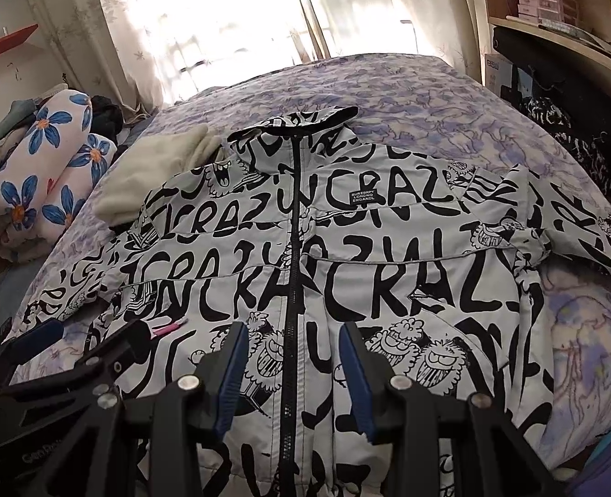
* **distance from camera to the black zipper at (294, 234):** 16.4 in
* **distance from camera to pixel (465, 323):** 9.1 in
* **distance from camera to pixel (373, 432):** 2.5 in
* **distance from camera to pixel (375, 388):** 2.9 in
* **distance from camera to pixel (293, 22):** 41.1 in
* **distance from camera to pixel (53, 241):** 25.3 in
